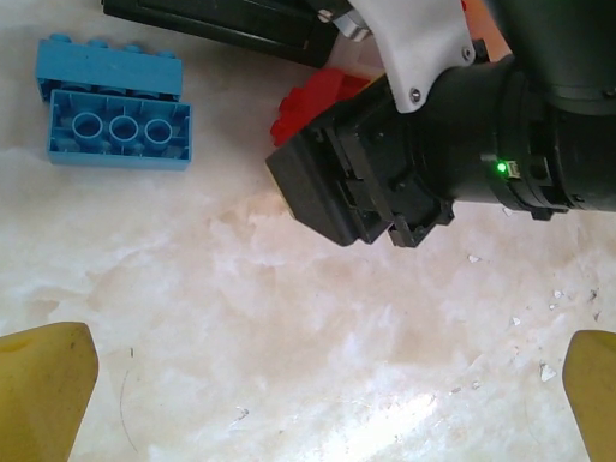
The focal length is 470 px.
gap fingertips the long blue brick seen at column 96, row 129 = 18 cm
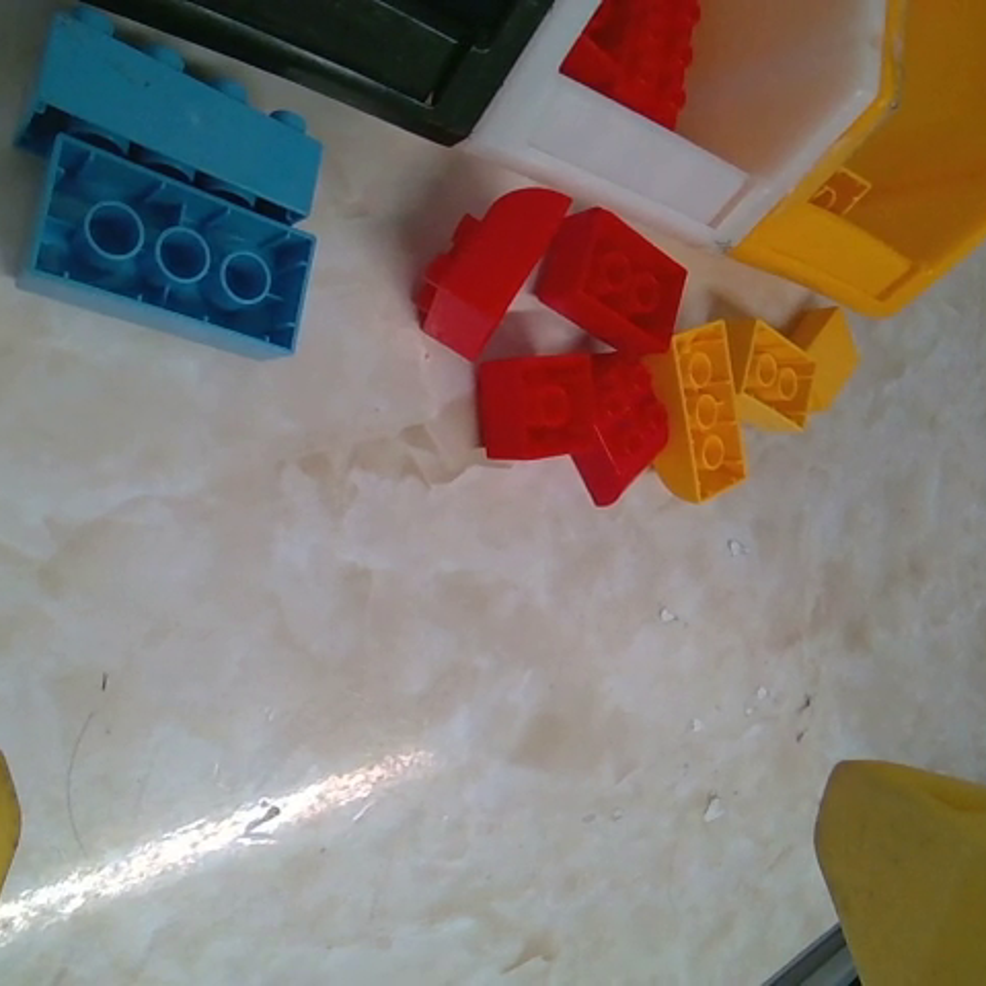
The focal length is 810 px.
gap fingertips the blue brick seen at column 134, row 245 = 14 cm
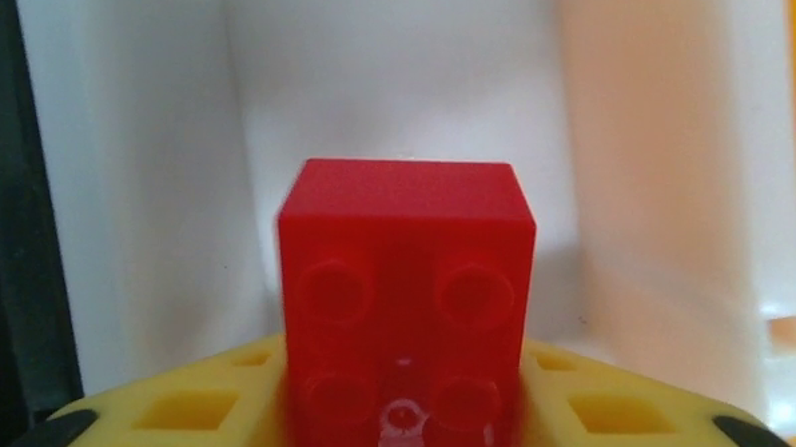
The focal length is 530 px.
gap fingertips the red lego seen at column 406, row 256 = 4 cm
